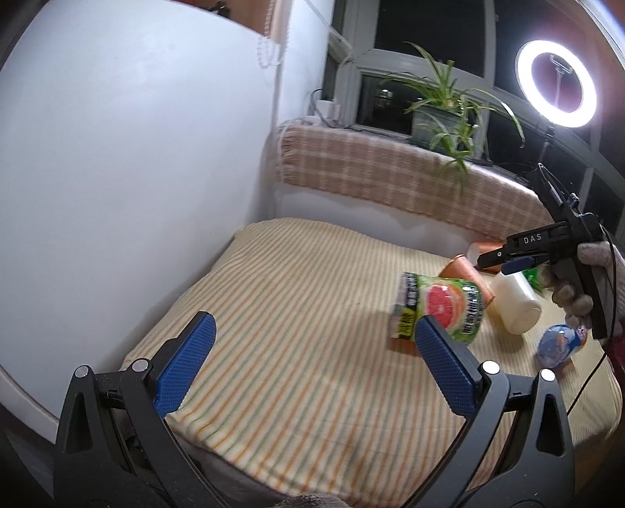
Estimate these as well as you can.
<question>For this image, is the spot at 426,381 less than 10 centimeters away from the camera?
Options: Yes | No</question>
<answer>No</answer>
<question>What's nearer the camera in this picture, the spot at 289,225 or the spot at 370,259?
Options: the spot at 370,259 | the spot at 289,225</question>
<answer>the spot at 370,259</answer>
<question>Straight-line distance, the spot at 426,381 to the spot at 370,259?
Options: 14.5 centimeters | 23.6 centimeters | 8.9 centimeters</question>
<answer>23.6 centimeters</answer>
